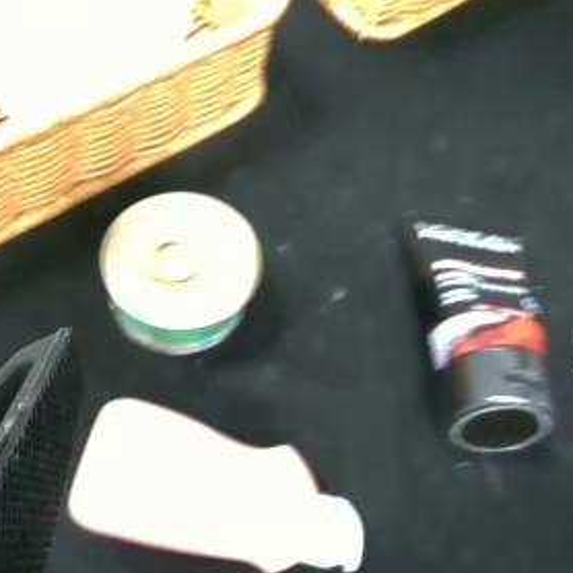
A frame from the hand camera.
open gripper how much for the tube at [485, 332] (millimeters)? 49 mm.
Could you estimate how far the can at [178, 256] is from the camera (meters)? 0.285 m.
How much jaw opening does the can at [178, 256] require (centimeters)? 6.6 cm.
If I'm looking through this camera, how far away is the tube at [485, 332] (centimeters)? 29.1 cm.
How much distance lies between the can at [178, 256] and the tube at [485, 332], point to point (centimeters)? 13.7 cm.
